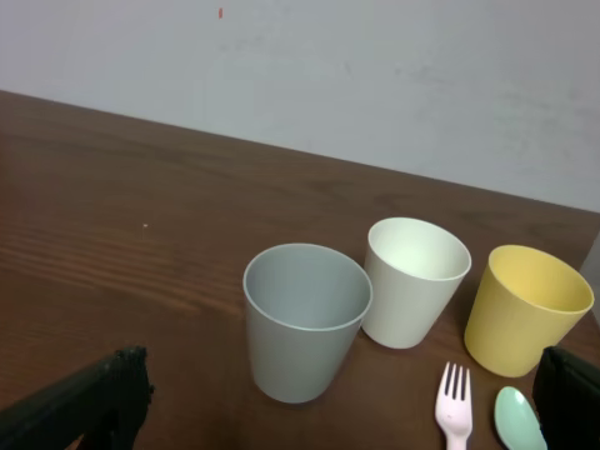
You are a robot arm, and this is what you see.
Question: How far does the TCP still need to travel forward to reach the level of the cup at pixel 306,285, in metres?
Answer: 0.169

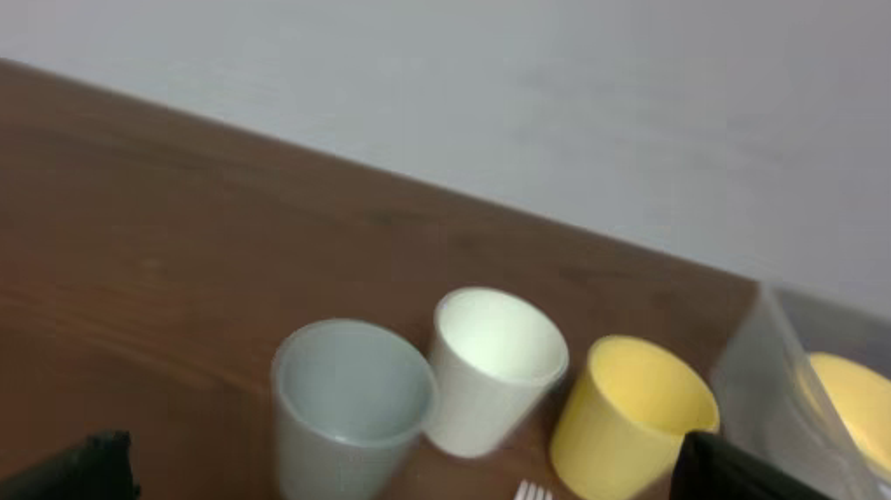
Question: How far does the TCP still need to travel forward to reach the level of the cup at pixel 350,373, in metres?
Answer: 0.185

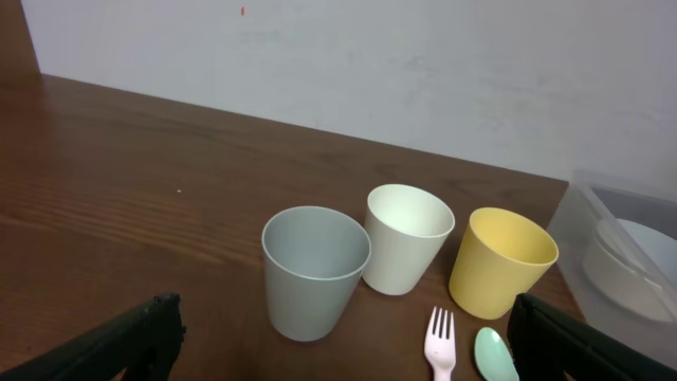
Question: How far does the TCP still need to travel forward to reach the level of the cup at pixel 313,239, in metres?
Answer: 0.169

